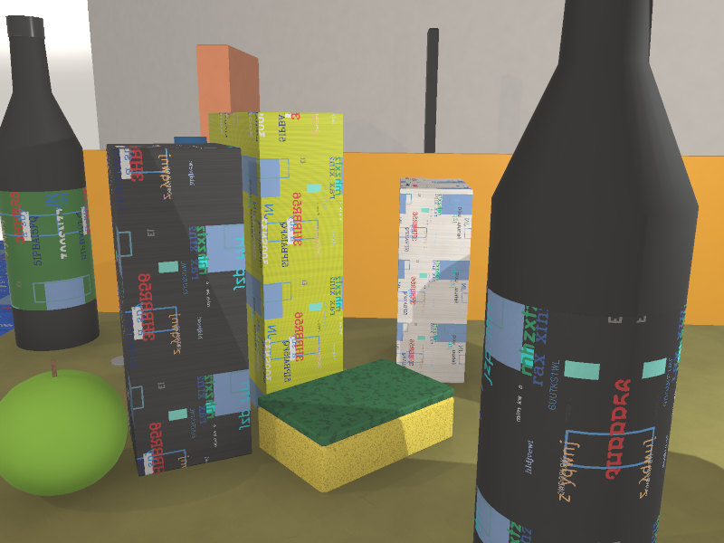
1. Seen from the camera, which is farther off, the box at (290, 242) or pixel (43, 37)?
Pixel (43, 37)
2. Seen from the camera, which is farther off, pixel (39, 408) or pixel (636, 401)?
Pixel (39, 408)
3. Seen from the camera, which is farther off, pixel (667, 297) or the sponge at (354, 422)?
The sponge at (354, 422)
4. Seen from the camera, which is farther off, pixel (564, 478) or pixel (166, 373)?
Pixel (166, 373)
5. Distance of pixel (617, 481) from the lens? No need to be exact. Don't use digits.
Two hundred forty millimetres
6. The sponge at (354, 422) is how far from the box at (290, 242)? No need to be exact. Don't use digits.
One hundred thirty-one millimetres
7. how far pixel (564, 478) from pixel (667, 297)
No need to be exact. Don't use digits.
Seventy-seven millimetres
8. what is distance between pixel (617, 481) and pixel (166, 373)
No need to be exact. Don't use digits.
Two hundred sixty-two millimetres
